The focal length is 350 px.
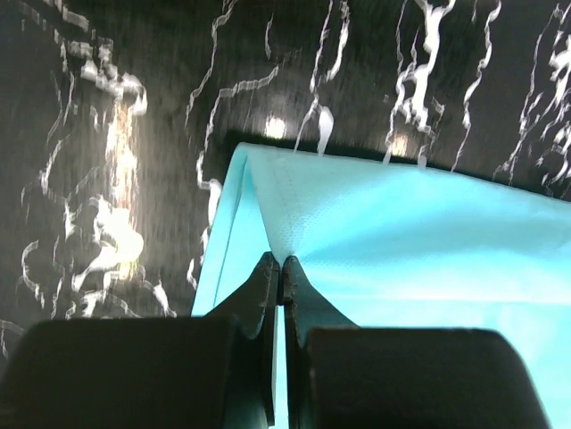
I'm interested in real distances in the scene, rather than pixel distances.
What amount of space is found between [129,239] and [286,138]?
0.105 metres

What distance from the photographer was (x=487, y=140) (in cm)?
22.3

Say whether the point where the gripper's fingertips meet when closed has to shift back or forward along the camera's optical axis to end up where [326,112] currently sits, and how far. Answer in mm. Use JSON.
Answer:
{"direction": "forward", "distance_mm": 43}

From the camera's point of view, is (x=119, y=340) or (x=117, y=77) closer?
(x=119, y=340)

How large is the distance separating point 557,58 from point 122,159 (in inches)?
10.30

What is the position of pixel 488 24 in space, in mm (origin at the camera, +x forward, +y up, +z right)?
(194, 109, 114)

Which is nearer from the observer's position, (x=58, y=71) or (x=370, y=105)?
(x=58, y=71)

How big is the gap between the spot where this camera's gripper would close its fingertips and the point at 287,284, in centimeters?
4.2

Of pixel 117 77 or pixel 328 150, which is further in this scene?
pixel 328 150

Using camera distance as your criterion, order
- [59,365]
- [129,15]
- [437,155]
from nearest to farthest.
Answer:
[59,365]
[129,15]
[437,155]

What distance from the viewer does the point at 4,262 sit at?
0.609 feet

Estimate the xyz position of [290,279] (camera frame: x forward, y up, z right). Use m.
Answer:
(0.110, -0.019, 0.001)

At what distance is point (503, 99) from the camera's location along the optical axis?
0.214 m

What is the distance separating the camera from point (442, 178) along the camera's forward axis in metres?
0.214

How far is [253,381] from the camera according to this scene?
0.053 m

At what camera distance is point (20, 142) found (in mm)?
165

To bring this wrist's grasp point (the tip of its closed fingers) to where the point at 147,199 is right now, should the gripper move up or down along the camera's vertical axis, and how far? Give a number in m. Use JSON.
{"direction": "up", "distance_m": 0.029}

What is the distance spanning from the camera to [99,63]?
0.160 meters

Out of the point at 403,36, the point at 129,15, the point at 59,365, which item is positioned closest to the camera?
the point at 59,365

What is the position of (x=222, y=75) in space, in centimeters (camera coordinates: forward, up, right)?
(17.4, 7.1, -3.2)

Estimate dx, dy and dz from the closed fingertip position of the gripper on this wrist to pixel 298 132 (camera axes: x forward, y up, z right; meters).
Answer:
(0.044, 0.067, 0.008)

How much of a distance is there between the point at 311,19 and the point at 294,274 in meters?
0.131

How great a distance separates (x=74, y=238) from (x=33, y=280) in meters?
0.035

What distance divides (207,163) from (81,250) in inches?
3.38

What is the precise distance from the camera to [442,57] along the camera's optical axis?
0.640 ft

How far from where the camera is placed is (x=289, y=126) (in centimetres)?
19.1
